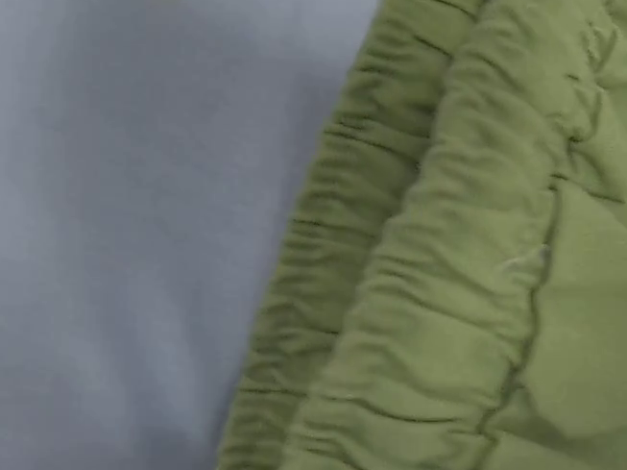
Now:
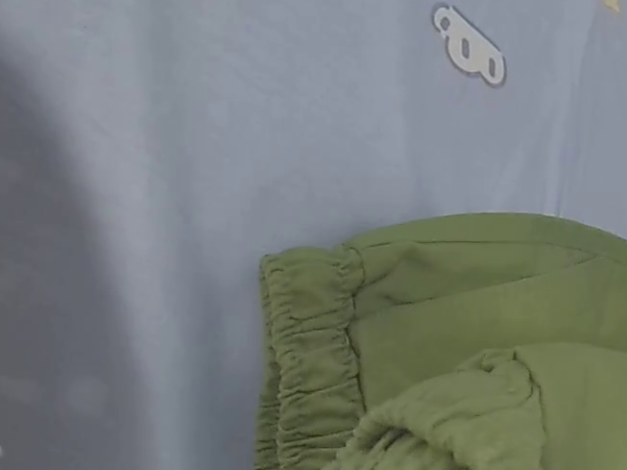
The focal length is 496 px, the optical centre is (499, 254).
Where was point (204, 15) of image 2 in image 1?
out of view
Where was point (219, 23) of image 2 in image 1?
out of view
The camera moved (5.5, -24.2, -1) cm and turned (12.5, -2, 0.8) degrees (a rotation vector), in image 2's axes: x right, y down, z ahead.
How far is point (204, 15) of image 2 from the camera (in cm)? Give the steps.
Match in image 1: out of view, so can't triangulate
Depth by eye: about 15.3 cm
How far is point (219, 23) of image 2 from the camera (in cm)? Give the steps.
Match in image 1: out of view, so can't triangulate
Depth by eye: about 15.7 cm
